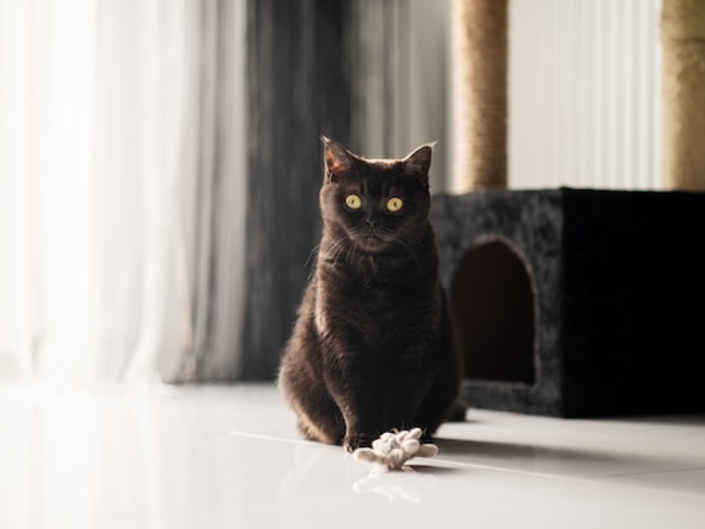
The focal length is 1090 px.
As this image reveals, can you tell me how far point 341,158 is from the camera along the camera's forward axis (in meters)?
1.66

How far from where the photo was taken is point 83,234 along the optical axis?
2.81 m

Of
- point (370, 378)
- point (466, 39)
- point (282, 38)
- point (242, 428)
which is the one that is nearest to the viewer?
point (370, 378)

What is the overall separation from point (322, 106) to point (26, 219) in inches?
38.7

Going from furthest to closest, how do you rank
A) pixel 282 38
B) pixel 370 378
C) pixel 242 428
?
pixel 282 38
pixel 242 428
pixel 370 378

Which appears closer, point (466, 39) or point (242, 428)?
point (242, 428)

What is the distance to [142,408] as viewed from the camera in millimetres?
2409

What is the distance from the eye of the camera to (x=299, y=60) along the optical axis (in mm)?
3211

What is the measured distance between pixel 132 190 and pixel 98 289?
29 centimetres

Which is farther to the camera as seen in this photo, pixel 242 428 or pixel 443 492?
pixel 242 428

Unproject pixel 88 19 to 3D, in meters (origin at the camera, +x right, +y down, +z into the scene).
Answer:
(-0.68, -0.64, 2.82)

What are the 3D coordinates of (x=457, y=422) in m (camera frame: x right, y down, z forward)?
(0.21, 0.31, 2.14)

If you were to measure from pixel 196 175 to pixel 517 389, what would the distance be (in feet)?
3.81

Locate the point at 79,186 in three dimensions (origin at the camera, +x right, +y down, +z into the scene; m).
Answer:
(-0.70, -0.20, 2.81)

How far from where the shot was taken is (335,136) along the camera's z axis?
3293mm

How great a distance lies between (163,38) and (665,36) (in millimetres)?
1313

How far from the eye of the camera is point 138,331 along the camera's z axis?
9.65 feet

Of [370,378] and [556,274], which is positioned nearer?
[370,378]

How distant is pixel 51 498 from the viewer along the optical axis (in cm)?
131

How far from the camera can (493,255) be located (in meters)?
2.65

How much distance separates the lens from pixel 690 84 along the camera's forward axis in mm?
2514

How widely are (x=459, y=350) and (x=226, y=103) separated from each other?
1.47 m

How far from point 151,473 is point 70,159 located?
1.46m
